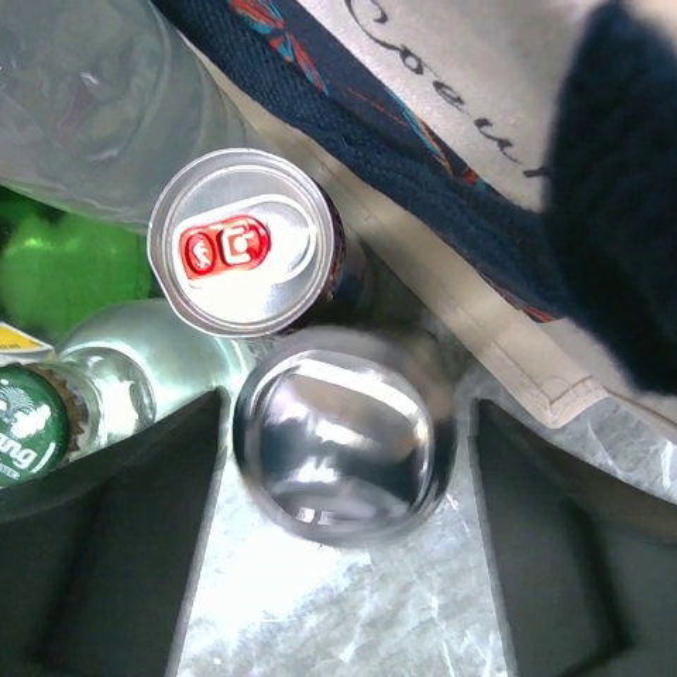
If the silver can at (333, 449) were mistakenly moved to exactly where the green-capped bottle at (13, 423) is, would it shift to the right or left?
Left
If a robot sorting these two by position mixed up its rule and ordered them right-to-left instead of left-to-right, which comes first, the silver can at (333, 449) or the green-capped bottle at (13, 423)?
The silver can
